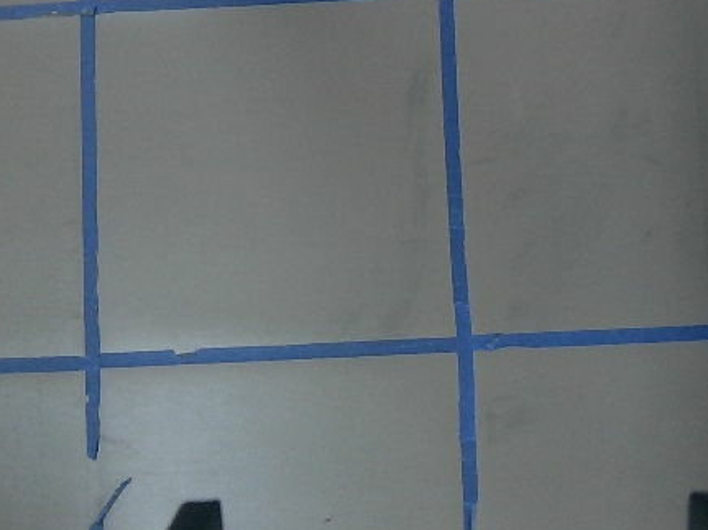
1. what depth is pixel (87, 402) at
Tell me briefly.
Close to 20.5 inches.
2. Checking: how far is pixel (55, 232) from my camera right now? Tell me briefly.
About 20.6 inches from the camera.
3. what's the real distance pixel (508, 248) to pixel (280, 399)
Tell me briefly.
They're about 7.1 inches apart.
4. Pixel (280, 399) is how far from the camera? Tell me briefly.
Around 20.1 inches.
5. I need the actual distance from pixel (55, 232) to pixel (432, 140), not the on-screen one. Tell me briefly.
~10.3 inches
